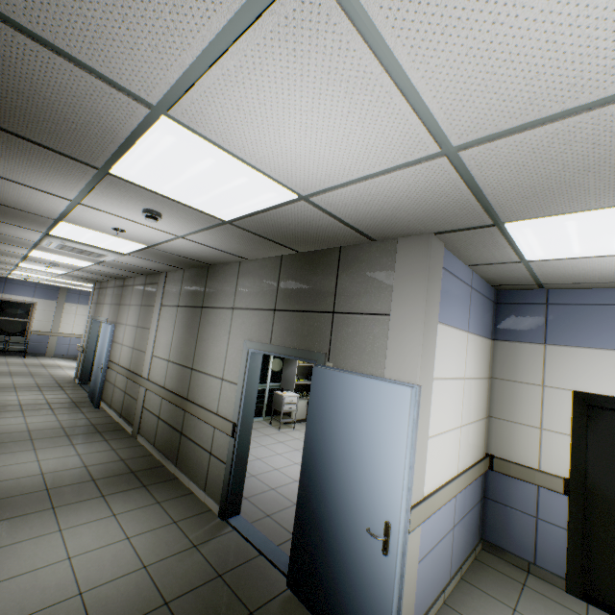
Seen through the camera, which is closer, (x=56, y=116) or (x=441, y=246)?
(x=56, y=116)

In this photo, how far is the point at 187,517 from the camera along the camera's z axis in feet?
12.2

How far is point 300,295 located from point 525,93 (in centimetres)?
261

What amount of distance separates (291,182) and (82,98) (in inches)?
43.9

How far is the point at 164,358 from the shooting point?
5688 mm

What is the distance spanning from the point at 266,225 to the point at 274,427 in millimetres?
6286

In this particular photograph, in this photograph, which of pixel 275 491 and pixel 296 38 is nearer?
pixel 296 38

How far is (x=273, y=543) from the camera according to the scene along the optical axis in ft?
11.2

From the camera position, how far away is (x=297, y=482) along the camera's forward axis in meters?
4.96

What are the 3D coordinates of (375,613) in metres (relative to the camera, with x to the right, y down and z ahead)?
(0.48, 2.17, 2.18)

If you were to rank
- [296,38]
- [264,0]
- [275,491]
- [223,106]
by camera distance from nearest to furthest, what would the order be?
[264,0]
[296,38]
[223,106]
[275,491]

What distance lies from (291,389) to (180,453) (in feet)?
12.9

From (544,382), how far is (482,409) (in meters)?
0.77

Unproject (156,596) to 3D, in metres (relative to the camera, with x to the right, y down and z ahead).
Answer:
(-1.28, 2.44, 2.60)

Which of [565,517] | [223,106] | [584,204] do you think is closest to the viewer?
[223,106]

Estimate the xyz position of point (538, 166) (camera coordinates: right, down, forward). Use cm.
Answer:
(114, -70, 152)

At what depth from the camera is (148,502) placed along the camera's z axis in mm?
3924

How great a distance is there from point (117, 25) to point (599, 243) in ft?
10.3

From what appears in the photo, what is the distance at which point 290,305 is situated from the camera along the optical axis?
3.58 metres

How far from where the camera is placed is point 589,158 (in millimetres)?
1418

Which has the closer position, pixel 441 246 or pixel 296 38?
pixel 296 38

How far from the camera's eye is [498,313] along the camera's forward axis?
4.14m

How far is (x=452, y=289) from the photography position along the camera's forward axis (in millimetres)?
2973
